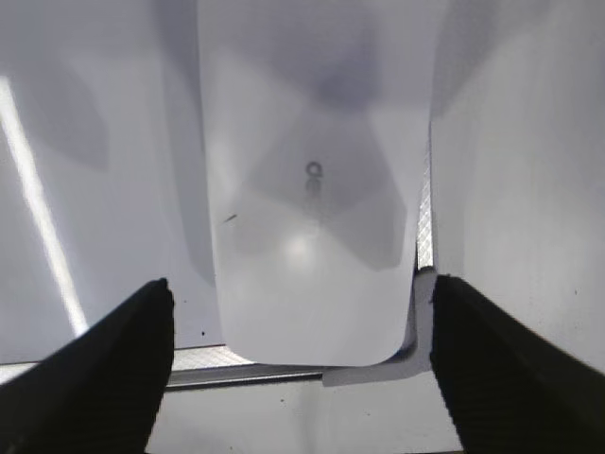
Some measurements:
The spot at pixel (519, 418) closer than the spot at pixel (155, 62)?
=> yes
Identify whichever of the eraser at pixel (312, 209) and the spot at pixel (97, 389) lies farther from the camera.
=> The eraser at pixel (312, 209).
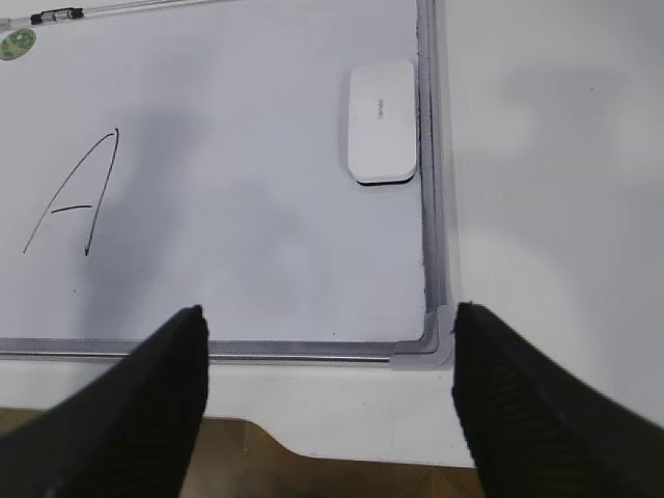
The spot at pixel (38, 268) closer than the white table at pixel (363, 415)?
=> no
Identify whichever of the spot at pixel (426, 400) and the spot at pixel (46, 52) lies farther from the camera.
=> The spot at pixel (46, 52).
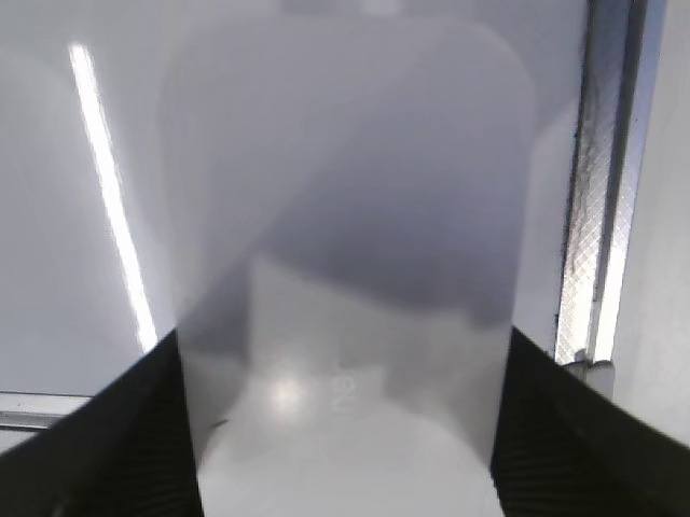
The spot at pixel (662, 195) closer than the eraser at pixel (345, 214)?
=> no
Identify whichever of the spot at pixel (288, 357) and the spot at pixel (551, 321) lies farther from the camera.
=> The spot at pixel (551, 321).
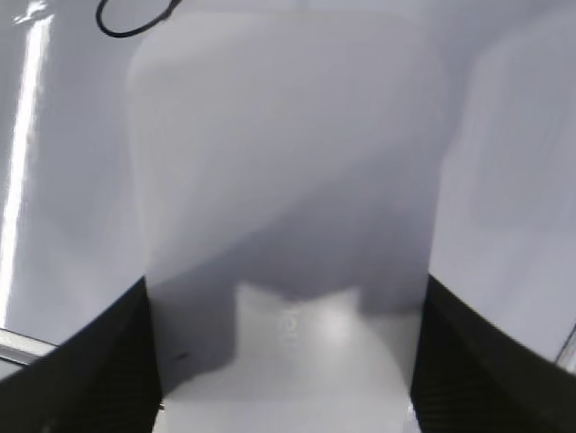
The spot at pixel (362, 231) closer than the spot at pixel (476, 303)?
=> yes
Identify whichever of the spot at pixel (30, 180) and the eraser at pixel (288, 227) lies farther from the camera.
=> The spot at pixel (30, 180).
